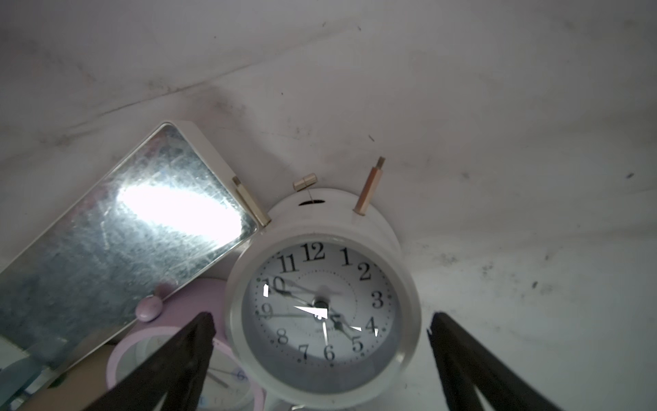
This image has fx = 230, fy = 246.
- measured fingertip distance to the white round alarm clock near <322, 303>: 1.0 cm
